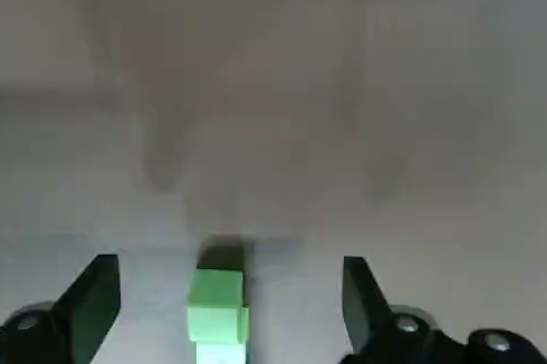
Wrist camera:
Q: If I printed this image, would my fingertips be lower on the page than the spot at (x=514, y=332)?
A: No.
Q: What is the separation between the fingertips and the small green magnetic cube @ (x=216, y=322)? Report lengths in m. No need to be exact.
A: About 0.02 meters from the small green magnetic cube @ (x=216, y=322).
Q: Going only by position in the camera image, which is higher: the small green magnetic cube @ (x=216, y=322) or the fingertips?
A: In the camera image, the fingertips appear higher than the small green magnetic cube @ (x=216, y=322).
